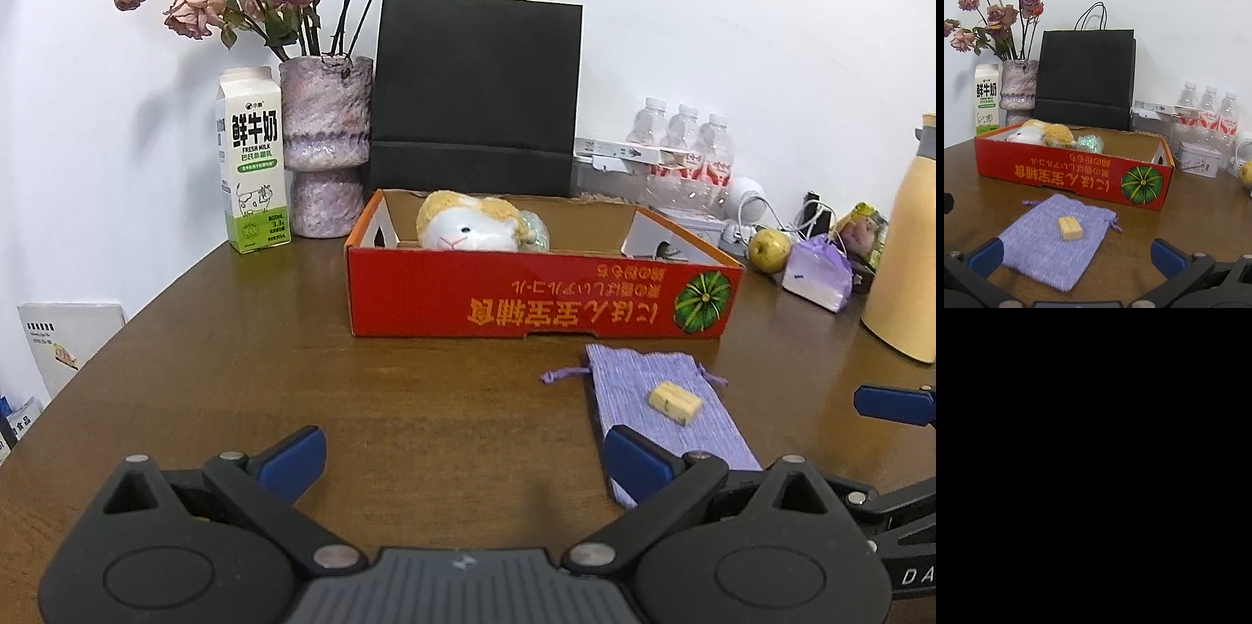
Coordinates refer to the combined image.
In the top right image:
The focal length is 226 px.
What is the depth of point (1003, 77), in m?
0.564
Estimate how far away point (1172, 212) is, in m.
0.315
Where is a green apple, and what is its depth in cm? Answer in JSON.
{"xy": [1249, 174], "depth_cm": 40.3}
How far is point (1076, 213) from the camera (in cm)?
28.2
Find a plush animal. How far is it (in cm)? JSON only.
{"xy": [1040, 135], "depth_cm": 35.0}
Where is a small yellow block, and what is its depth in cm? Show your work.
Location: (1070, 228)
Endpoints: (1059, 231), (1080, 225)
Span in the image = sqrt((1080 - 1059)^2 + (231 - 225)^2) = 22 px
Physical span ≈ 2.3 cm
Distance from the camera = focal length * physical span / span in the image = 226 * 2.3 / 22 = 23.6 cm
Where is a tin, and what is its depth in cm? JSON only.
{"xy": [1197, 162], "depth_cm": 47.6}
